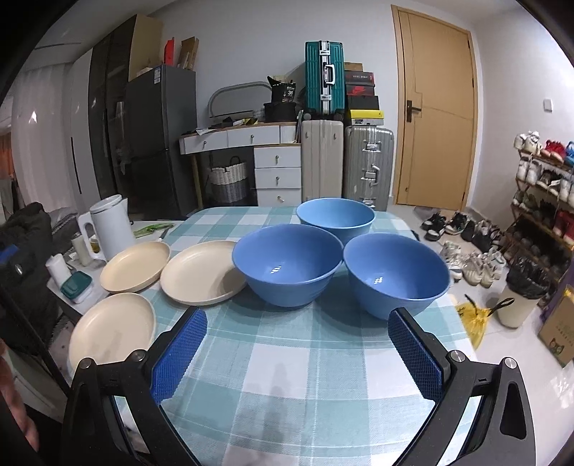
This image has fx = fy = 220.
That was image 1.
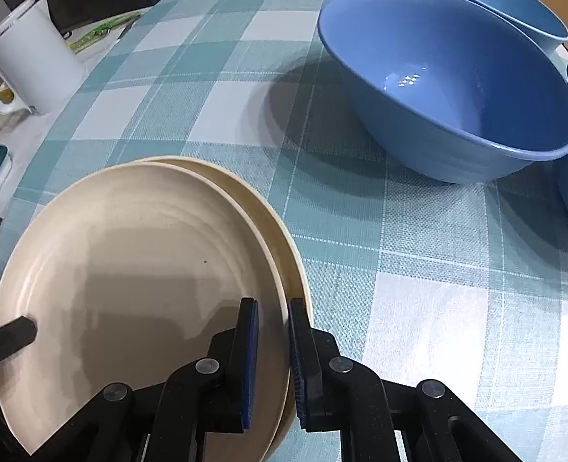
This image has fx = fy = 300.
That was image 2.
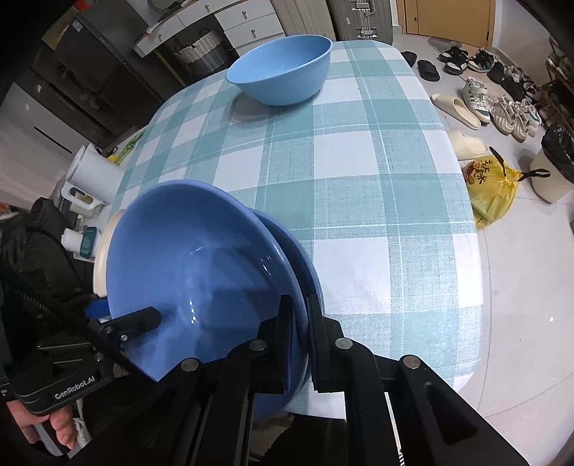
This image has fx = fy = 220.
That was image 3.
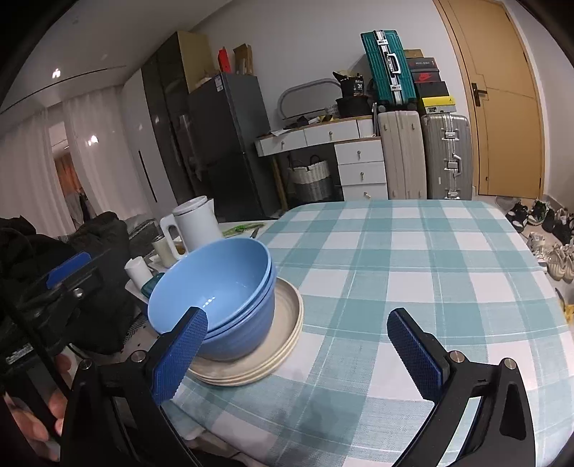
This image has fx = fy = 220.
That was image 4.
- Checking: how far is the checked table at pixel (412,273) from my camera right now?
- 33.8 centimeters
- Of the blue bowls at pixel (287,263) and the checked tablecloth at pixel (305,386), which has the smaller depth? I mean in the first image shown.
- the checked tablecloth
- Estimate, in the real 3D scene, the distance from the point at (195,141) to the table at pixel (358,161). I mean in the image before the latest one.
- 30.4 centimeters
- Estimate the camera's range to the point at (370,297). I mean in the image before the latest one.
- 20.0 centimeters
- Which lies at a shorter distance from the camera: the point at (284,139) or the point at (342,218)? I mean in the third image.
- the point at (342,218)
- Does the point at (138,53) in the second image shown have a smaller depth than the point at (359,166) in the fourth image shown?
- yes
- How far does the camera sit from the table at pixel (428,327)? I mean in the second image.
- 15.2 centimeters
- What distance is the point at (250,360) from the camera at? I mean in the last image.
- 25.1 centimeters
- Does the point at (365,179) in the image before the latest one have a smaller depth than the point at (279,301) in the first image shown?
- yes
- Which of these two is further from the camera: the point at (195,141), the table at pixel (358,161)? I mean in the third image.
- the point at (195,141)
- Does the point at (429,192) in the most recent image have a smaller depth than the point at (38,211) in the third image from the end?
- no
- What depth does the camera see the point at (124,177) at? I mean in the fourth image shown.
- 224.8 centimeters
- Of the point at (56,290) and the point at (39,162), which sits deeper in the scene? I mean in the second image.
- the point at (39,162)
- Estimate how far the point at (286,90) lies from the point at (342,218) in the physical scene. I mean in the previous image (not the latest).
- 19.2 centimeters
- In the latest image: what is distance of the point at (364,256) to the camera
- 41.8 centimeters
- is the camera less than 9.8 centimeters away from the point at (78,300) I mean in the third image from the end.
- no
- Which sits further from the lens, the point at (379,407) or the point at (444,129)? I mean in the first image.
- the point at (444,129)
